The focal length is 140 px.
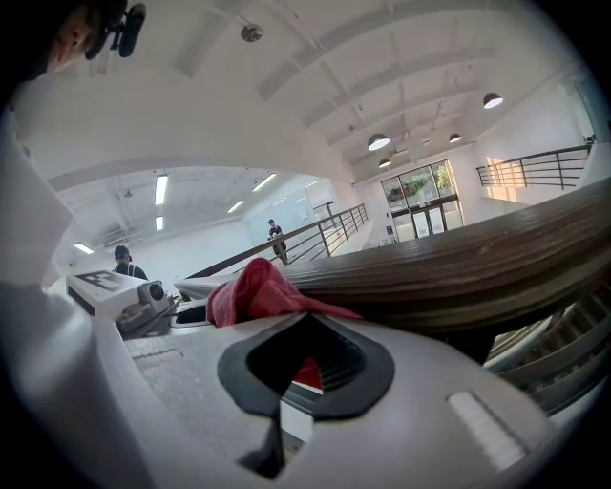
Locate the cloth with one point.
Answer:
[256,291]

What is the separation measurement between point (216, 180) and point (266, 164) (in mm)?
3495

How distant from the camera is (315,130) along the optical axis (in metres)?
3.627

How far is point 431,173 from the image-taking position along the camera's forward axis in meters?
5.143

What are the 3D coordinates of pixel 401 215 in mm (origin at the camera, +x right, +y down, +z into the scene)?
(4474, -1224, 6357)

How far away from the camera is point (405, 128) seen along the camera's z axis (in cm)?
403.3

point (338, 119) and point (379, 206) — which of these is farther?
point (379, 206)

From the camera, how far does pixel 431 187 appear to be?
17.510 feet

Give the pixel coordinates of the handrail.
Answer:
(477, 259)

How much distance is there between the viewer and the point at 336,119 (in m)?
3.339

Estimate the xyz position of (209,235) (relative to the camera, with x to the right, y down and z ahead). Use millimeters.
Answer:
(-4588, -220, 5783)

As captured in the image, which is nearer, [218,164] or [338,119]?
[218,164]

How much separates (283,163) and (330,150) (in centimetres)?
294.3

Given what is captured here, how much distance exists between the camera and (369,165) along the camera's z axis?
20.138 ft

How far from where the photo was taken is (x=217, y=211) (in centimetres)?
604.9

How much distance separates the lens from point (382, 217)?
669.8cm

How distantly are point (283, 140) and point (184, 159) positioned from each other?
1.914m

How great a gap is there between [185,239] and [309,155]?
5.827 m

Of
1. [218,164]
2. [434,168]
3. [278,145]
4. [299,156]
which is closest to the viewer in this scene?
[218,164]
